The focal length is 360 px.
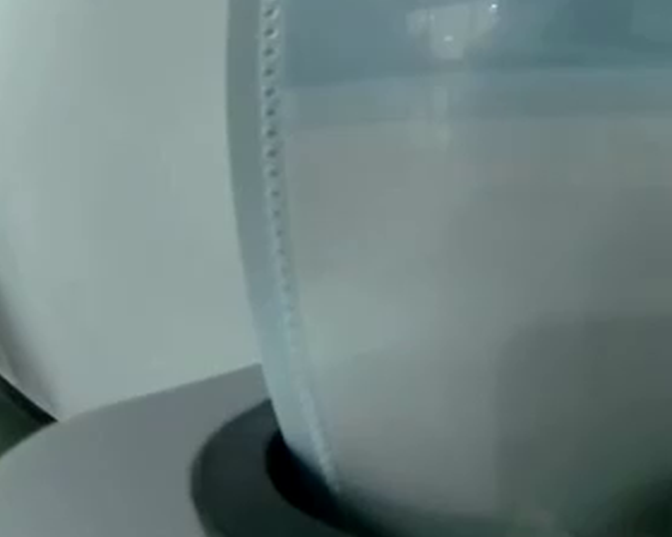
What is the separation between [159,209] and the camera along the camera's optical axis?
0.512 metres

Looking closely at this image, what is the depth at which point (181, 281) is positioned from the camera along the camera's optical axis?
0.536 metres

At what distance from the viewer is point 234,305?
0.506 m

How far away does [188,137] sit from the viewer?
1.488ft

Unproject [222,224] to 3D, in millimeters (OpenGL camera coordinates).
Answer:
(-139, 49, -470)

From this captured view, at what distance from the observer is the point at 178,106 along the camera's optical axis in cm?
44.7

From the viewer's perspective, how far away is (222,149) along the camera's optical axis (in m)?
0.436

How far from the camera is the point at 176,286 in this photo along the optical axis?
21.42 inches

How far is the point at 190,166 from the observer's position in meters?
0.465

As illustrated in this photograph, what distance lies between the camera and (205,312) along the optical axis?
0.535m
